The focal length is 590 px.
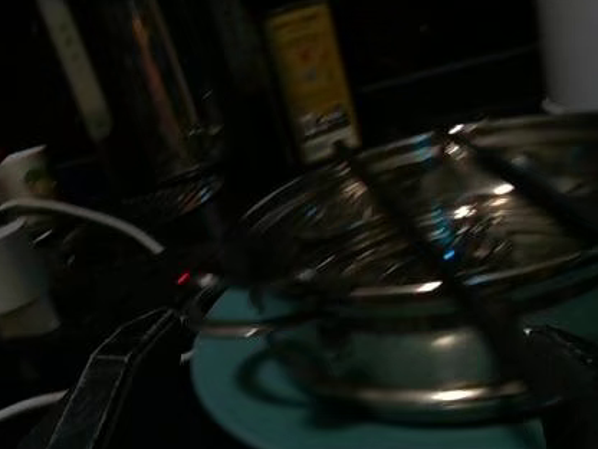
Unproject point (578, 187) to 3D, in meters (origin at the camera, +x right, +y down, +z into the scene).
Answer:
(0.114, -0.015, 0.235)

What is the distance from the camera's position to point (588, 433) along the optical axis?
0.078 meters

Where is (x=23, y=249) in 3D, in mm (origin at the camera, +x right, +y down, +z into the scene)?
(-130, 12, 279)

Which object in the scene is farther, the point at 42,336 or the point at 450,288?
the point at 42,336

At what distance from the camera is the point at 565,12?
456mm

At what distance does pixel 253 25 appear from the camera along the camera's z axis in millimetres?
539

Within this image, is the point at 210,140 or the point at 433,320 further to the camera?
the point at 210,140

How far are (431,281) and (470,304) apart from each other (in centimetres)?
1.3

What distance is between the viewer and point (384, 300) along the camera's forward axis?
0.506 feet

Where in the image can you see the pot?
(475, 262)

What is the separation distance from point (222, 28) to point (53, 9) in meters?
0.144

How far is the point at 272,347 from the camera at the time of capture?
0.200 meters

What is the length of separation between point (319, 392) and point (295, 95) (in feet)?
1.436

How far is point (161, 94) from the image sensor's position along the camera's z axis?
1.651 feet

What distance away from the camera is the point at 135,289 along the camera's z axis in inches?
12.01

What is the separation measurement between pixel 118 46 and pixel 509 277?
43.5 centimetres

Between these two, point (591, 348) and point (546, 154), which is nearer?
point (591, 348)

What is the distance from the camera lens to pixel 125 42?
0.493 m
